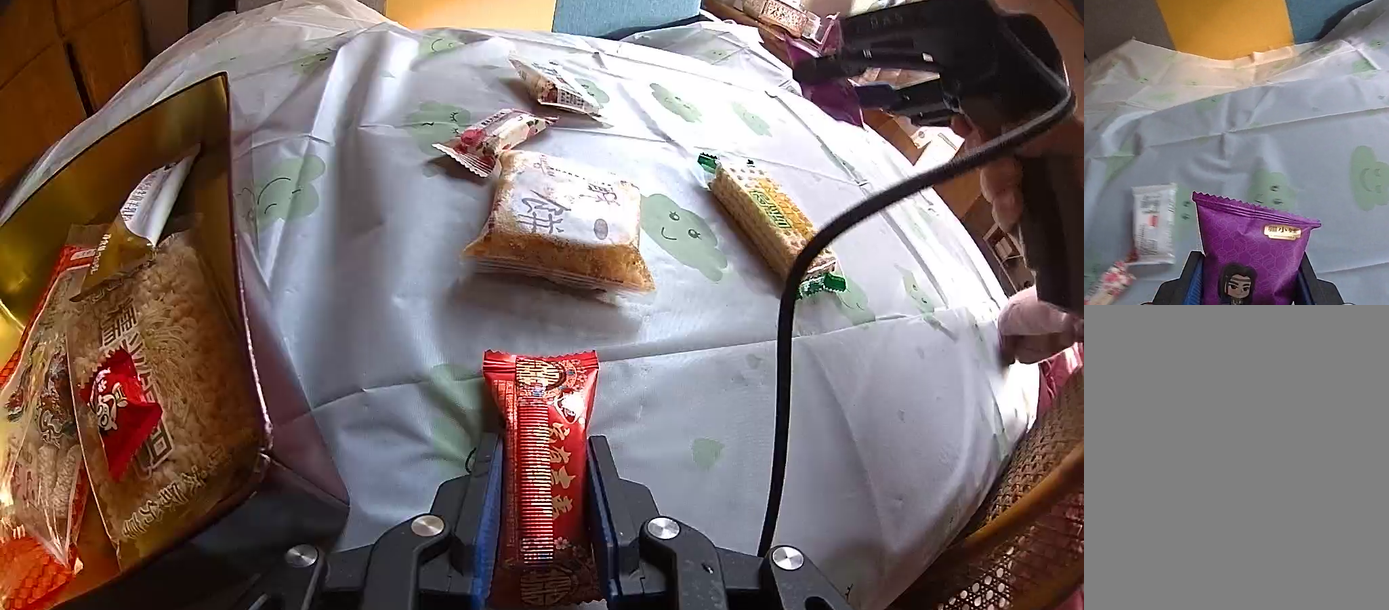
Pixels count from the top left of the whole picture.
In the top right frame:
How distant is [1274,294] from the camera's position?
0.296ft

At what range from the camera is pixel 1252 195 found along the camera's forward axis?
257 millimetres

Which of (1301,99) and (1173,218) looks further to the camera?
(1301,99)

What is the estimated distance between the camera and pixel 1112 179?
333 mm

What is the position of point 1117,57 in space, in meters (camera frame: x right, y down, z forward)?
(-0.349, -0.288, 0.716)

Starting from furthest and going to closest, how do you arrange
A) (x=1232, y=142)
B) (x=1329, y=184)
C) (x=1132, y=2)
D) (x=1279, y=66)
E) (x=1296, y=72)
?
1. (x=1132, y=2)
2. (x=1279, y=66)
3. (x=1296, y=72)
4. (x=1232, y=142)
5. (x=1329, y=184)

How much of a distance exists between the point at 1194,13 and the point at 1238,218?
0.815 m

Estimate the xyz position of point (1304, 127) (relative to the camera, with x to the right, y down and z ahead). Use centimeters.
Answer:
(7.4, -2.8, 28.9)

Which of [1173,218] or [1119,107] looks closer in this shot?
[1173,218]

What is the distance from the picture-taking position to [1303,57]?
67.6 centimetres

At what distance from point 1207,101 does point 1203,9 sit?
1.740ft

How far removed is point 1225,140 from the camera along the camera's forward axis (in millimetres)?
312

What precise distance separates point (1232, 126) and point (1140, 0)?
2.314 feet

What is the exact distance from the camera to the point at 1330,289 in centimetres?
8.3

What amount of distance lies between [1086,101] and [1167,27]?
0.415 meters

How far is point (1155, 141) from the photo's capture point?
13.49 inches

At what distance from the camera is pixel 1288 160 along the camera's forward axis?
270mm
